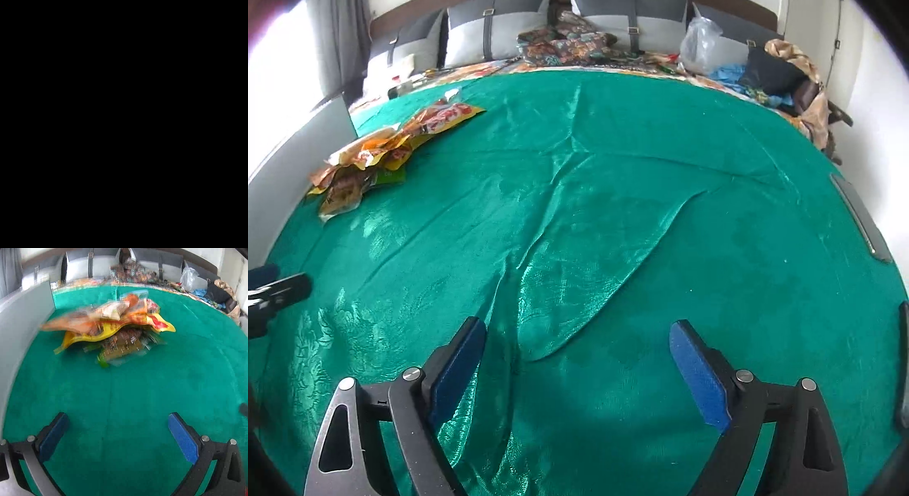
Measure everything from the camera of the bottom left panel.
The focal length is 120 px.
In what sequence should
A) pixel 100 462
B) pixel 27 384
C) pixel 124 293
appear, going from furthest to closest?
1. pixel 124 293
2. pixel 27 384
3. pixel 100 462

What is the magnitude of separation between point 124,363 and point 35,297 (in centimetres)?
24.1

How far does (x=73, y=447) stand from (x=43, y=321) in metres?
0.273

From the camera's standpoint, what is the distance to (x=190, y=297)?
701 mm

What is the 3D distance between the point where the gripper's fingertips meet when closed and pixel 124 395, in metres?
0.018

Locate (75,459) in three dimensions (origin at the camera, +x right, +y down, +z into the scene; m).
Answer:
(-0.048, 0.086, 0.085)

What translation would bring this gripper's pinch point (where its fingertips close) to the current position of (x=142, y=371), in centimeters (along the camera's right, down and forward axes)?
(3.1, -4.4, 2.3)

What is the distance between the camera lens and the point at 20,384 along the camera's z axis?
0.410 ft

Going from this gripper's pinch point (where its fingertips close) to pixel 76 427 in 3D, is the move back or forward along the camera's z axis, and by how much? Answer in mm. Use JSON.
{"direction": "back", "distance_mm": 23}

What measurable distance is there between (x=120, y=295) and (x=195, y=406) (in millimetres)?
360

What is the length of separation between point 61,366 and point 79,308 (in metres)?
0.196

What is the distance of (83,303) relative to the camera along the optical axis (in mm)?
277

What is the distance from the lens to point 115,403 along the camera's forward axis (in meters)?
0.124

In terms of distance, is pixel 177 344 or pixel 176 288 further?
pixel 176 288

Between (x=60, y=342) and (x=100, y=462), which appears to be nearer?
(x=100, y=462)

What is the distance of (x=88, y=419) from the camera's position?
0.364 feet

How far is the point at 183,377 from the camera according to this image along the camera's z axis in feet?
0.494

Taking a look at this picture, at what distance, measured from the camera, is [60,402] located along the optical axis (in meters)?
0.119

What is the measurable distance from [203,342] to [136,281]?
803 millimetres

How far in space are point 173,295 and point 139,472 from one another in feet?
1.919

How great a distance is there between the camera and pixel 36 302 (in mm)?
167

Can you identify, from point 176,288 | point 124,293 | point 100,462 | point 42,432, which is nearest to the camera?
point 42,432

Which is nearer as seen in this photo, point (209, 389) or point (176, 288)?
point (209, 389)

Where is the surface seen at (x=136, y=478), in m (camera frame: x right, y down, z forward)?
(0.014, 0.102, 0.078)

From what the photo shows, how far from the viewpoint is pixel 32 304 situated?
15.4 cm

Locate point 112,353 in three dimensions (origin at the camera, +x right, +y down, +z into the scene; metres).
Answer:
(-0.015, -0.023, 0.146)

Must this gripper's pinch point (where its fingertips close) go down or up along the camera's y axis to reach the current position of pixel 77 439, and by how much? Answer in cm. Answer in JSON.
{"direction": "down", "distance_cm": 2.6}
